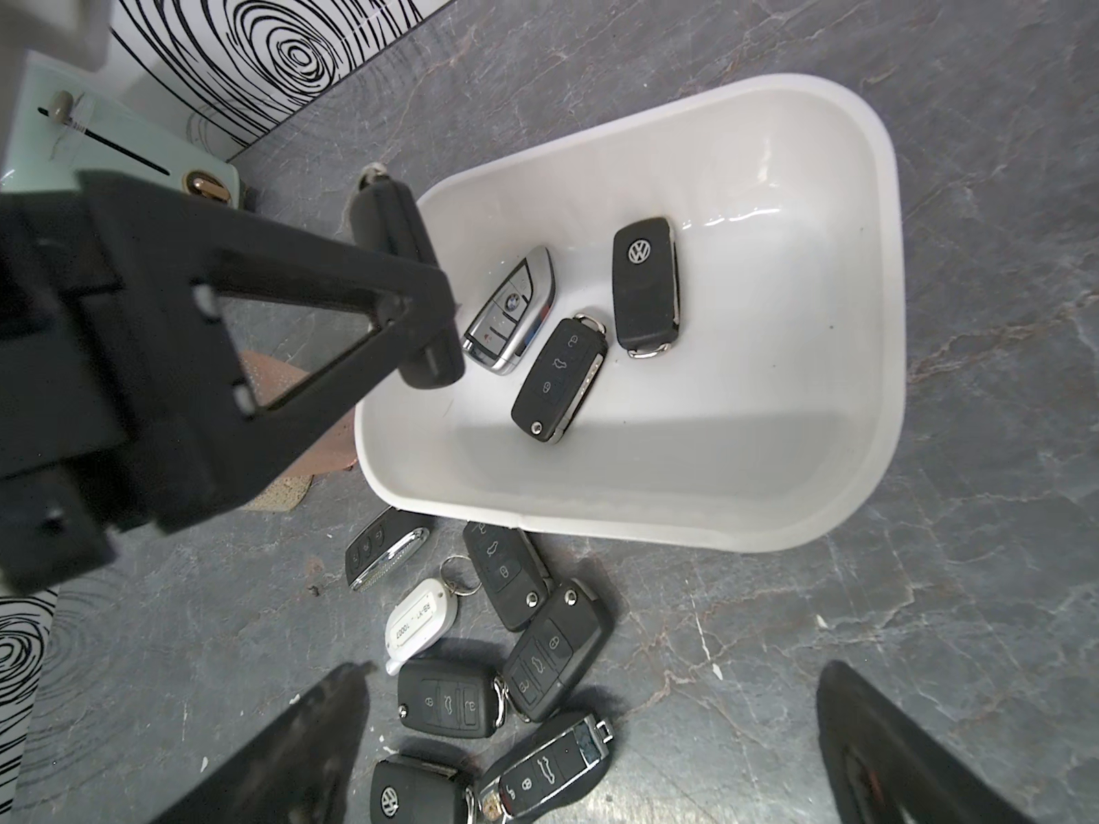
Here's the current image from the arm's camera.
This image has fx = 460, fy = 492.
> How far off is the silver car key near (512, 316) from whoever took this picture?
27.6 centimetres
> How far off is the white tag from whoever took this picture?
26.7 centimetres
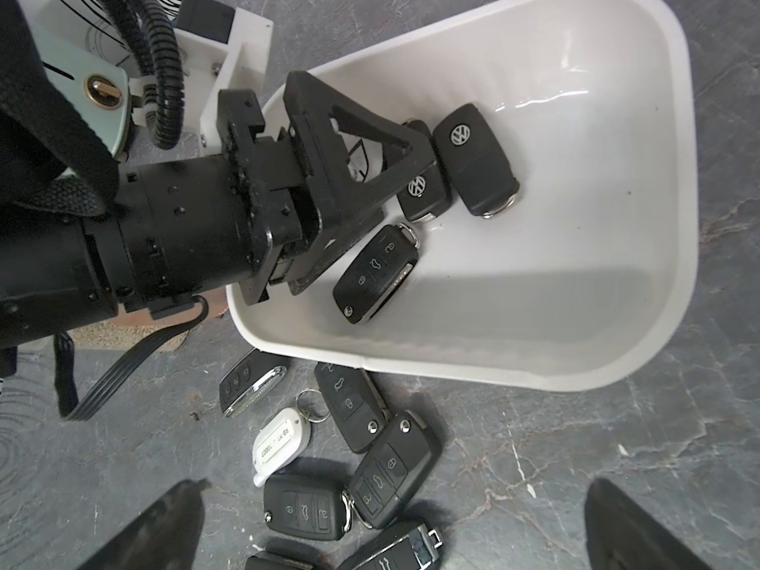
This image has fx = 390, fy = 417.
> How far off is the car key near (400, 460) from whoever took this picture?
22.3 centimetres
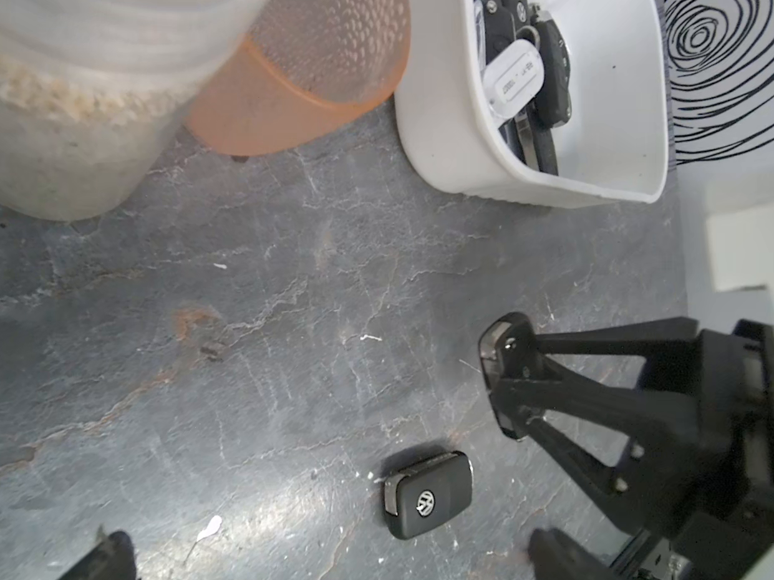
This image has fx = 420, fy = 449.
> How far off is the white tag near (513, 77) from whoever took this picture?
23.8 centimetres
